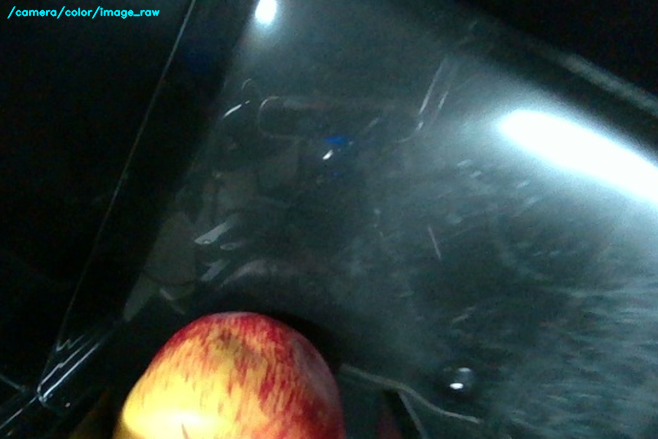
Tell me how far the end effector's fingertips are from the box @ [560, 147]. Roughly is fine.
approx. 141 millimetres
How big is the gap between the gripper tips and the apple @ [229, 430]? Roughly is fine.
approx. 51 millimetres
